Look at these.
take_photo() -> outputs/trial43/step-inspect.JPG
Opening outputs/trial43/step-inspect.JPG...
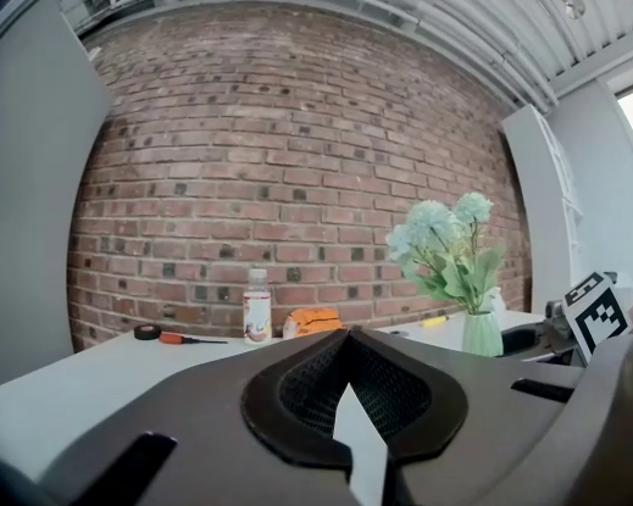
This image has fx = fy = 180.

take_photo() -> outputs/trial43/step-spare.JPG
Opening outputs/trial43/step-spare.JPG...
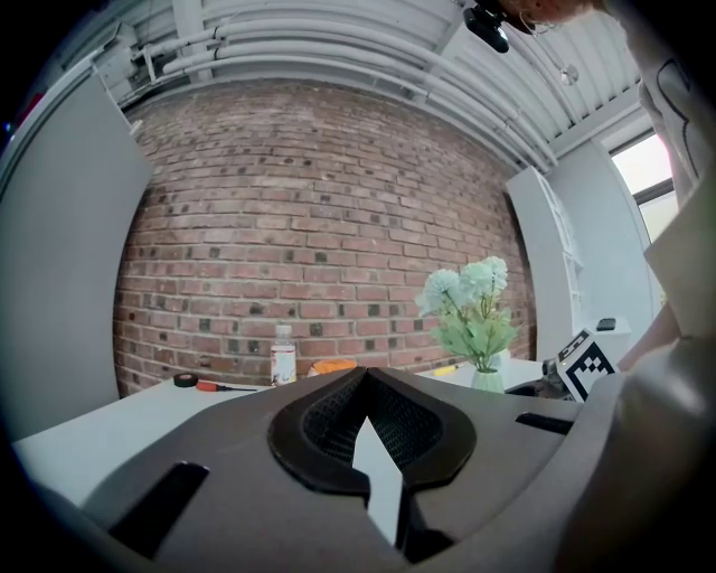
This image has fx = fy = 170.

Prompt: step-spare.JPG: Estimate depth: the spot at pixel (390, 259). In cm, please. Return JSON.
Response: {"value_cm": 62}

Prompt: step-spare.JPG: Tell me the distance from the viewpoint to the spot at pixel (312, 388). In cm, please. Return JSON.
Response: {"value_cm": 8}

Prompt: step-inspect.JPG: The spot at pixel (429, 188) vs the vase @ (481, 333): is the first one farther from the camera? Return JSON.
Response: {"value": true}

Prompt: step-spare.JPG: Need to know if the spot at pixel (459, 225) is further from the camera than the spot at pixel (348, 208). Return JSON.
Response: {"value": true}

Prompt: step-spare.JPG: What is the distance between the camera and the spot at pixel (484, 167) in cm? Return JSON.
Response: {"value_cm": 100}

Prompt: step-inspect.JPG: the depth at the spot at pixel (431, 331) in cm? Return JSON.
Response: {"value_cm": 44}

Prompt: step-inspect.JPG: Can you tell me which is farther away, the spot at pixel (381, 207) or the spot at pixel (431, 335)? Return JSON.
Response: {"value": "spot at pixel (381, 207)"}

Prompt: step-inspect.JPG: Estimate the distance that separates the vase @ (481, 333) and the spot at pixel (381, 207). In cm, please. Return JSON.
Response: {"value_cm": 48}

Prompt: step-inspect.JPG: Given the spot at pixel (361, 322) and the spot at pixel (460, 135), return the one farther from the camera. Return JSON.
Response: {"value": "spot at pixel (460, 135)"}

